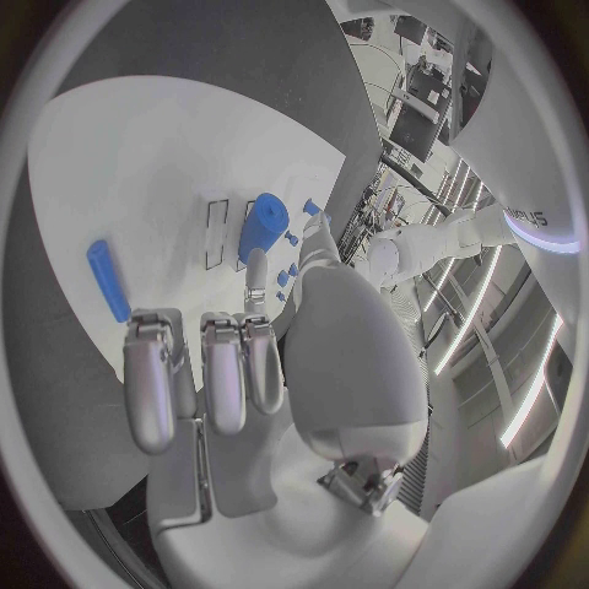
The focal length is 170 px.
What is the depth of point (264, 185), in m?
0.157
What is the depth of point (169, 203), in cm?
9.1
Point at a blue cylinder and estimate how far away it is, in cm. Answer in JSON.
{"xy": [264, 223], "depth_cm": 12.8}
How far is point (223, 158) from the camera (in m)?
0.106
